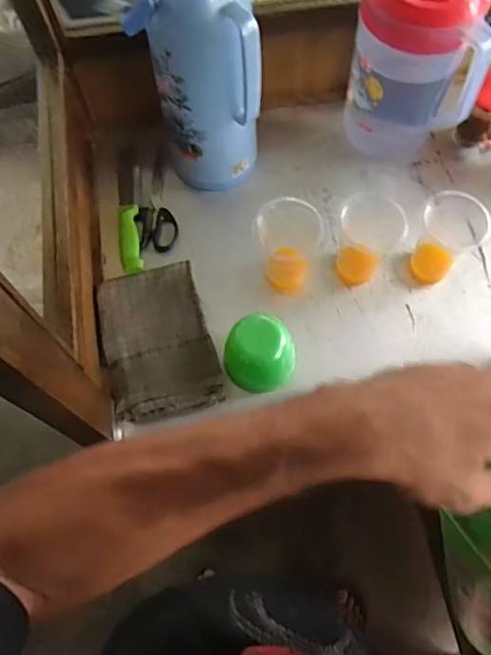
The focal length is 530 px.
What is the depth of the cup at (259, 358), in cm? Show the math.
Opposite edges: (259, 313), (259, 394)
Real size ≈ 10.4 cm
Size in pixels = 394 - 313 = 81 px
Depth = focal length · real size / size in pixels = 530 · 10.4 / 81 = 68.0 cm
